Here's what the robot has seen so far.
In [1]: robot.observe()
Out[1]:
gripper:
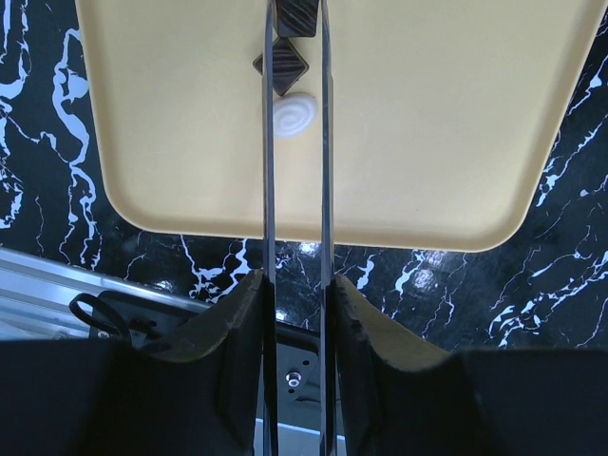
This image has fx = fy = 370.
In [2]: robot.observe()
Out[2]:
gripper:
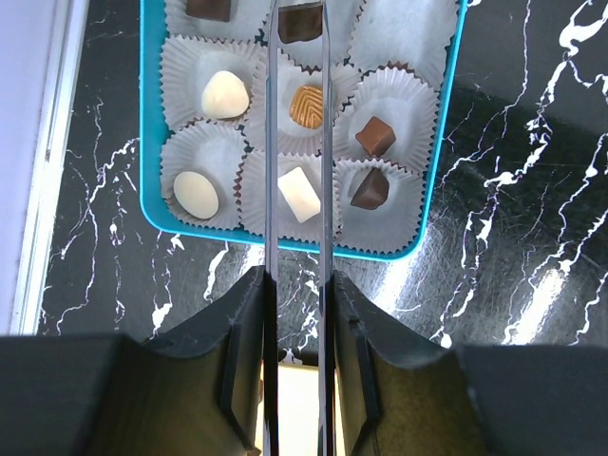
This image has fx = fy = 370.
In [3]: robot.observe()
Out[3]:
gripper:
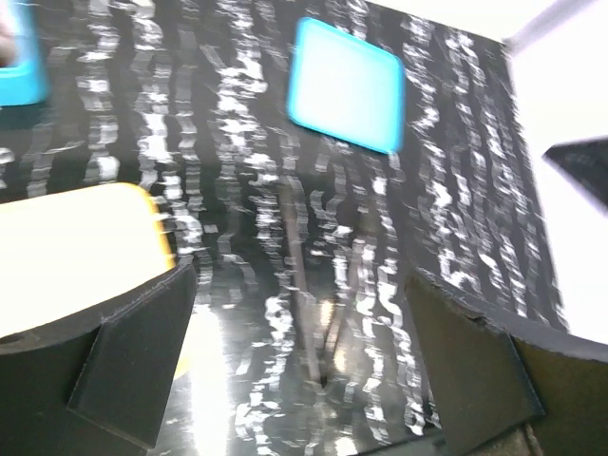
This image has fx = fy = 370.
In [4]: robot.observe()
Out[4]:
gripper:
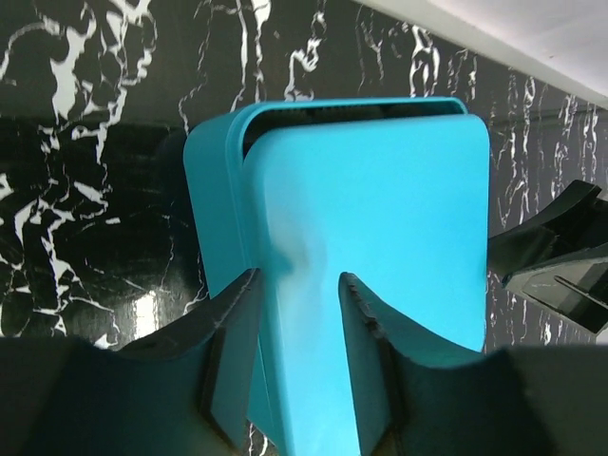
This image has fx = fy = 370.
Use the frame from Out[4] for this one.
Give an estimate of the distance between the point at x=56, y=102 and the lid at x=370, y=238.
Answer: 15.7 cm
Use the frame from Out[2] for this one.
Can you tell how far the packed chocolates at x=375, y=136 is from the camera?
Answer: 23.5 cm
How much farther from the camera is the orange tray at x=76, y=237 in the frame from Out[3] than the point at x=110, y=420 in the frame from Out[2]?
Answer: 34.8 cm
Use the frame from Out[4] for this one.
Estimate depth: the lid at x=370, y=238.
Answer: 18.9 cm
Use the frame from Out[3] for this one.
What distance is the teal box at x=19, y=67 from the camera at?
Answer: 35.4 cm
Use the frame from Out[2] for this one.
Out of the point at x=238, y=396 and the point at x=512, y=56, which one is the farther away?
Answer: the point at x=512, y=56
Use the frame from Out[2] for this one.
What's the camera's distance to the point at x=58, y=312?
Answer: 33.8 cm
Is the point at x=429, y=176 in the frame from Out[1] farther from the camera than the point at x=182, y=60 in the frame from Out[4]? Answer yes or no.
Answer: yes
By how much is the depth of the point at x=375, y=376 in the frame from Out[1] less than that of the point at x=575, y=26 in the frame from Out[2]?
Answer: 17.0 cm
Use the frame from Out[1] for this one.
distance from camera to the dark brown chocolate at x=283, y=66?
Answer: 22.4 cm
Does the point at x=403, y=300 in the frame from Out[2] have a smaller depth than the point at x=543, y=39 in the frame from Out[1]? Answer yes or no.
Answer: no
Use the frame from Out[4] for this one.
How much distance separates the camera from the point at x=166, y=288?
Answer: 19.7 cm
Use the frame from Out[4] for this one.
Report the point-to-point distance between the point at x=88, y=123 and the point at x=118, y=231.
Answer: 5.1 cm
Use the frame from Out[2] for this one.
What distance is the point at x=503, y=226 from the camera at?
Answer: 27.2 cm
